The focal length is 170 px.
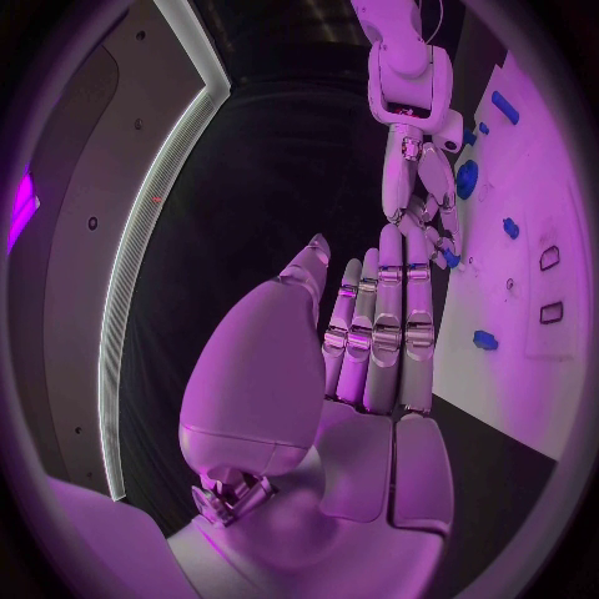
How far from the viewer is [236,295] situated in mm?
591

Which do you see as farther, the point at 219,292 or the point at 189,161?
the point at 189,161

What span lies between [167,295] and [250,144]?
74.0 cm

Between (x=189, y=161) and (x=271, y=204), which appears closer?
(x=271, y=204)

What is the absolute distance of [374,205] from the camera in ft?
1.899

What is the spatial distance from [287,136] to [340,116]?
270mm

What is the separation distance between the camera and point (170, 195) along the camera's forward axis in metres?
0.819

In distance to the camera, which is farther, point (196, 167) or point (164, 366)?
point (196, 167)

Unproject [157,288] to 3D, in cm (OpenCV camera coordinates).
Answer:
(-76.8, -4.6, 70.3)

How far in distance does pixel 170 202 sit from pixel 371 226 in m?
1.138

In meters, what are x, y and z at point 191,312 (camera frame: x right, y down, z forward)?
(-0.469, 0.044, 0.626)

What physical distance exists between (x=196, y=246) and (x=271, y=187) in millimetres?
401

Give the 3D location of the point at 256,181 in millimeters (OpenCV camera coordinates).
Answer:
(-199, -411, 653)

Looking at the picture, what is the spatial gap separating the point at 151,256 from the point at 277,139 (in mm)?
896

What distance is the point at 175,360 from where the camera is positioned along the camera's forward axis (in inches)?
24.25

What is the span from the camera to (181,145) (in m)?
0.789

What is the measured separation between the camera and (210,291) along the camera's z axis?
0.619 metres

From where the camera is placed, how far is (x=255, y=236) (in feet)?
1.996

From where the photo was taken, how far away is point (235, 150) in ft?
2.388

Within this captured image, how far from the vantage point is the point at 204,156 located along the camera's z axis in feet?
2.602

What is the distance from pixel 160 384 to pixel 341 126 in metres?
1.311
